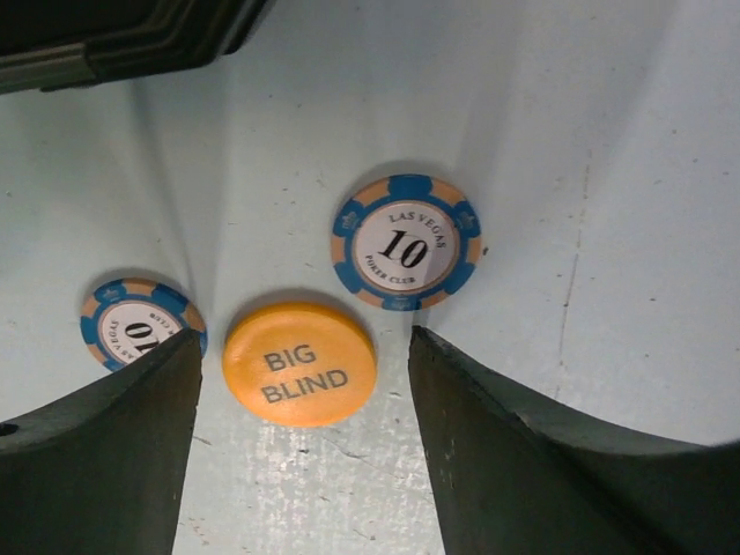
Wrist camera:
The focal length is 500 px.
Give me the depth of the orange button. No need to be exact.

0.15 metres

